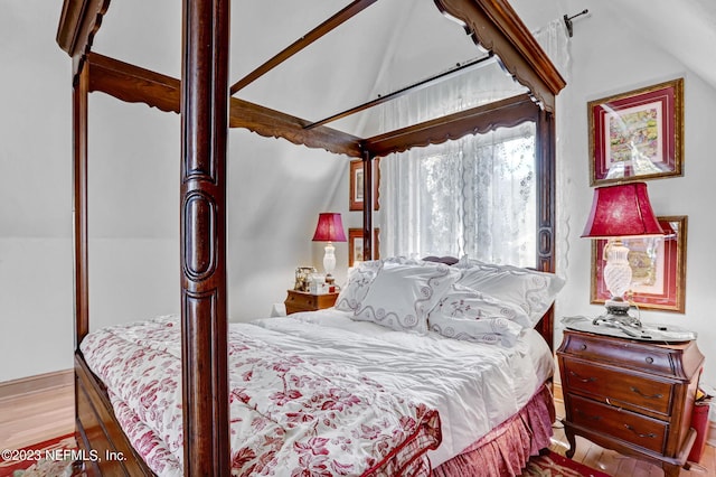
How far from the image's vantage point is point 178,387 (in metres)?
1.08

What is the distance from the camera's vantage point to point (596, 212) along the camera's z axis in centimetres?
201

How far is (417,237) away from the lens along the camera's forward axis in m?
3.48

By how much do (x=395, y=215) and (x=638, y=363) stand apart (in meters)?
2.24

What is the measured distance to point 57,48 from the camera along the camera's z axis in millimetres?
2217

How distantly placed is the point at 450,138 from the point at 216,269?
2506 mm

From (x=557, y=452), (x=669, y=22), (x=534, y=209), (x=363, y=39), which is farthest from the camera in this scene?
(x=363, y=39)

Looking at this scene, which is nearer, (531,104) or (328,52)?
(531,104)

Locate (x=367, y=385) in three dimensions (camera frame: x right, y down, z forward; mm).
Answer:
(30, 470, 1232)

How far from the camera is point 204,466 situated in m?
0.73

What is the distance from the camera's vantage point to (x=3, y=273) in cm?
273

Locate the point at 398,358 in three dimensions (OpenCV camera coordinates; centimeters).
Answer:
(18, 52, 167)

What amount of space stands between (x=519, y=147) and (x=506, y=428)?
6.45 feet

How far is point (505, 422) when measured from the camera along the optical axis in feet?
5.53

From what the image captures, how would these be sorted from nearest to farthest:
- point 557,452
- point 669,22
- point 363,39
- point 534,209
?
point 669,22 < point 557,452 < point 534,209 < point 363,39

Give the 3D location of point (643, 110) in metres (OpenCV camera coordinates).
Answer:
(1.74, -0.78, 2.34)

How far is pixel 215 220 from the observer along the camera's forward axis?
0.73 meters

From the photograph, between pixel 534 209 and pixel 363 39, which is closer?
pixel 534 209

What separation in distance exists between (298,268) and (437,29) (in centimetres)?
266

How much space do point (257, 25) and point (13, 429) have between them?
9.75 ft

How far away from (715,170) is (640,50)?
33.2 inches

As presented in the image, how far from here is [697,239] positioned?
7.11ft

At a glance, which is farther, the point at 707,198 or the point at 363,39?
the point at 363,39
